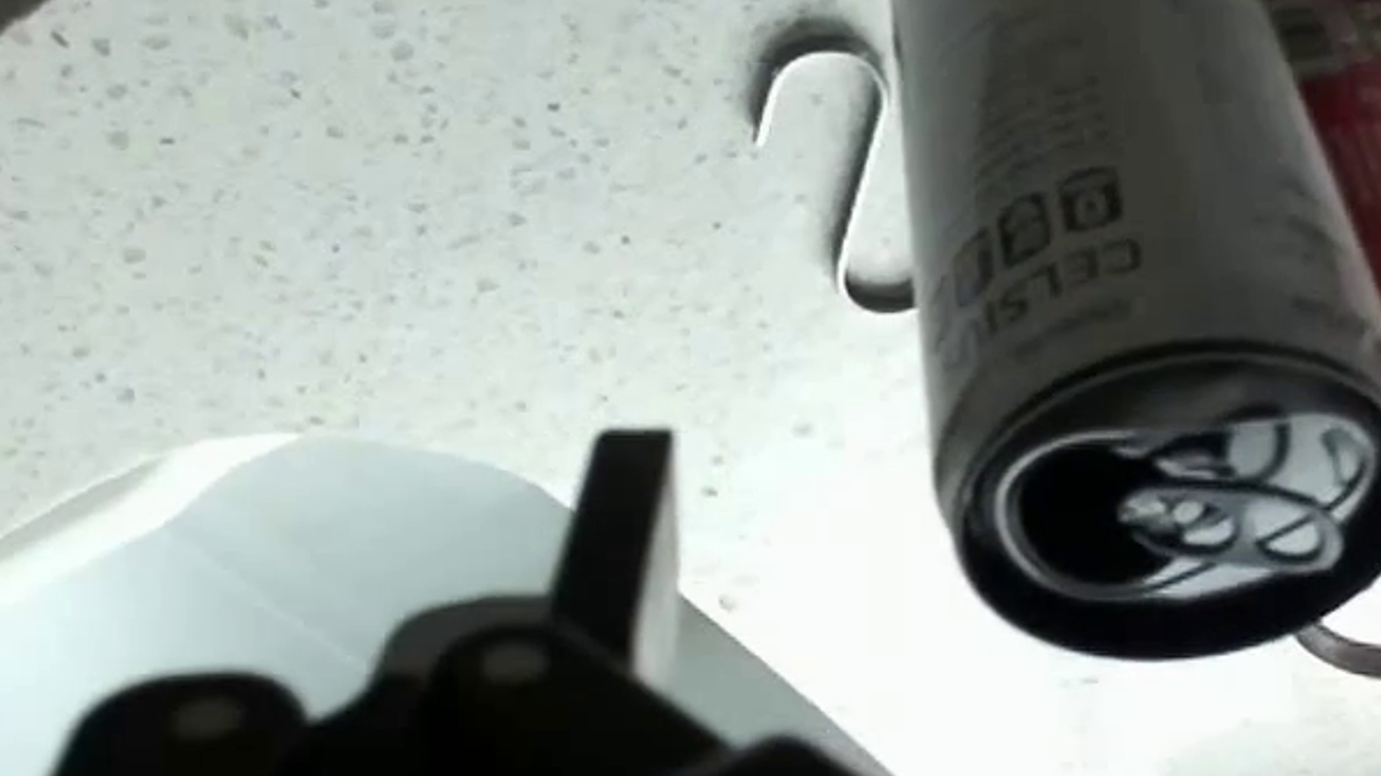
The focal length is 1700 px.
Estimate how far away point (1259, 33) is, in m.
0.228
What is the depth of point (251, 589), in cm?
72.5
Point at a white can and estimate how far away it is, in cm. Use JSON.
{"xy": [1168, 376], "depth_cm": 18.2}
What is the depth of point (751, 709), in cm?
49.2
